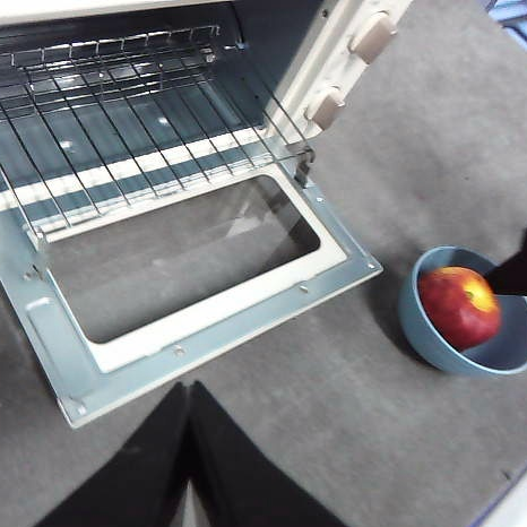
Is the gripper more to the left than the apple is? Answer yes or no.
yes
Is the gripper more to the left than the cream-white toaster oven is? Answer yes or no.
no
Is the gripper more to the left than the blue bowl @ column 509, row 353 is? Answer yes or no.
yes
In the direction the gripper is pointing, how far off is the apple? Tell me briefly.
Estimated 0.282 meters.
up/down in my cam frame to face the cream-white toaster oven
Answer in a sentence.
Move the hand up.
